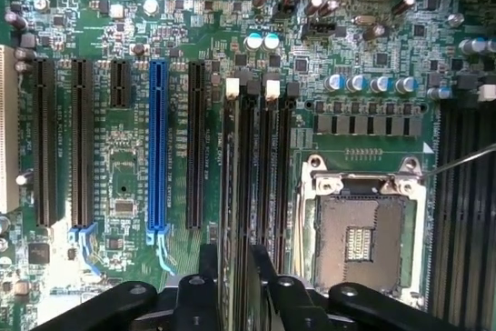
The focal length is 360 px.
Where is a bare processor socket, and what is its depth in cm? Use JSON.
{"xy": [361, 239], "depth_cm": 20.4}
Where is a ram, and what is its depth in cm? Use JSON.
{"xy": [232, 224], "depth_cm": 20.1}
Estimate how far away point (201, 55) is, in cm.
19.6
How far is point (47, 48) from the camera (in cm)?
19.3
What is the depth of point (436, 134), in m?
0.203
